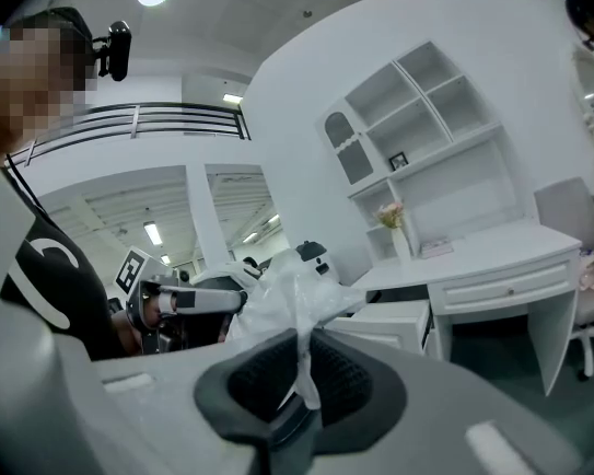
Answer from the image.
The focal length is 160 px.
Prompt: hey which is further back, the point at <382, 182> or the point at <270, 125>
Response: point at <270, 125>

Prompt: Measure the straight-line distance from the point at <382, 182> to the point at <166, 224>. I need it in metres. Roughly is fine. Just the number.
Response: 4.0

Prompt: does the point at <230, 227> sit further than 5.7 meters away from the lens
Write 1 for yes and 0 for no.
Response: 0

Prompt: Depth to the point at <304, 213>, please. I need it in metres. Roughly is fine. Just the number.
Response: 1.9

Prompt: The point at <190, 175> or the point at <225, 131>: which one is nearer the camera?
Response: point at <190, 175>

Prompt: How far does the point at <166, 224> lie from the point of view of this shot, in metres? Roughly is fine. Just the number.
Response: 3.1

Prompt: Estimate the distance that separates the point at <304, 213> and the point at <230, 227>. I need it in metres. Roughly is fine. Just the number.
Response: 3.0

